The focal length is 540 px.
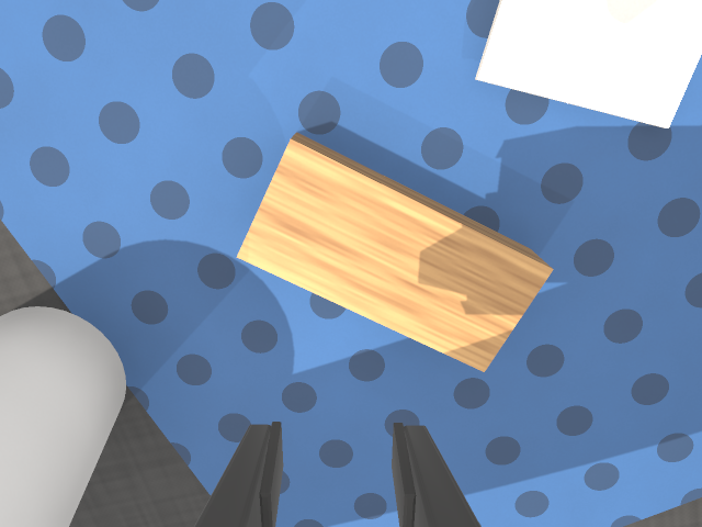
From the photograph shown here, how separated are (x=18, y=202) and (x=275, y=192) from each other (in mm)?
97

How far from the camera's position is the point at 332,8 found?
0.543ft

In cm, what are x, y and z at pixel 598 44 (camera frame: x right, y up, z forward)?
(7.5, 6.6, 16.8)

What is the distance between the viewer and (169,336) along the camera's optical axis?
200 mm

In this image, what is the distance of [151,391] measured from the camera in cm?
20.8

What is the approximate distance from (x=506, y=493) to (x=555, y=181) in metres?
0.129

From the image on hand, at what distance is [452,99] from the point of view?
0.175m

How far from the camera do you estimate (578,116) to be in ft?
0.582

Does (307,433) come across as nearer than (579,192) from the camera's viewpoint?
No

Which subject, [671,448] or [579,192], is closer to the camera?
[579,192]

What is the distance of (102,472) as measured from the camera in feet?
0.729

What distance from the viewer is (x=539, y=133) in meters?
0.179

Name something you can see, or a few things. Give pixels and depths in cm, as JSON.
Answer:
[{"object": "block", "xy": [392, 254], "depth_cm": 16.8}]

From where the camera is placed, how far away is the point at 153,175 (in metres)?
0.181

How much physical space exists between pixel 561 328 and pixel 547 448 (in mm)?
52

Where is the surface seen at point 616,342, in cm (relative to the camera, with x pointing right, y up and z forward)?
(9.8, -2.9, 20.4)

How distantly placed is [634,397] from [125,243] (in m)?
0.199
